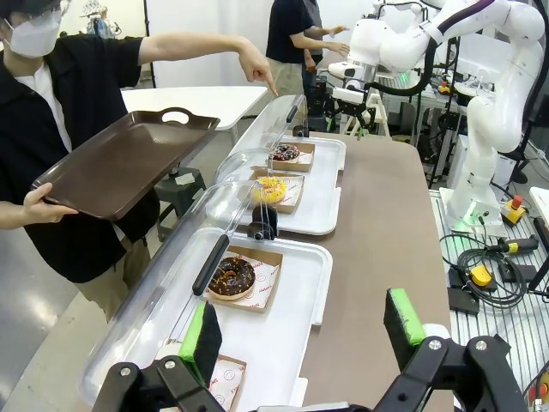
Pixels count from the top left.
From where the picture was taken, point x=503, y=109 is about 630 millimetres away.
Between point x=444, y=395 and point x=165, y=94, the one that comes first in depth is point x=444, y=395.
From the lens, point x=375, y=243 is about 657 millimetres away.
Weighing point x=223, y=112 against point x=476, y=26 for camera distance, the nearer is point x=476, y=26.
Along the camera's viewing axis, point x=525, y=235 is 825 millimetres out.
